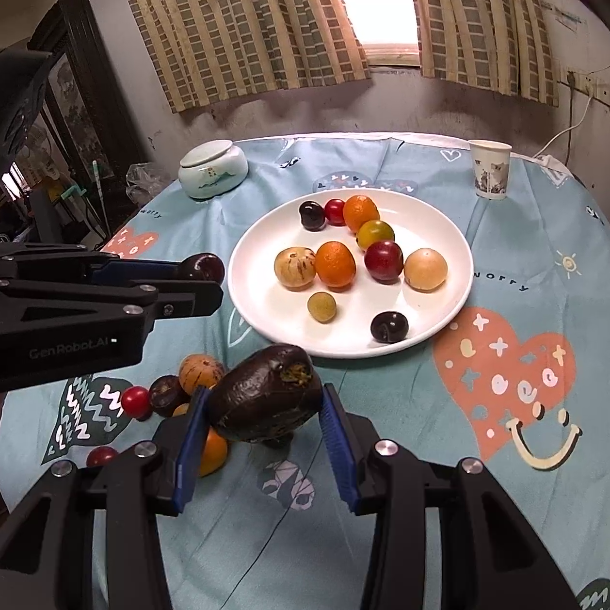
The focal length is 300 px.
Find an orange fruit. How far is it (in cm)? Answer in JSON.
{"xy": [334, 261], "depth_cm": 26.8}
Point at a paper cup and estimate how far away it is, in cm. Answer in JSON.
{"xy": [490, 156], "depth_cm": 27.8}
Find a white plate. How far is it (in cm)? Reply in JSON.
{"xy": [277, 312], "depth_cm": 29.1}
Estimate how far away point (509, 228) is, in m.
0.277
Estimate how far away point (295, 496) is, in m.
0.187
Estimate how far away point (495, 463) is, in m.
0.150
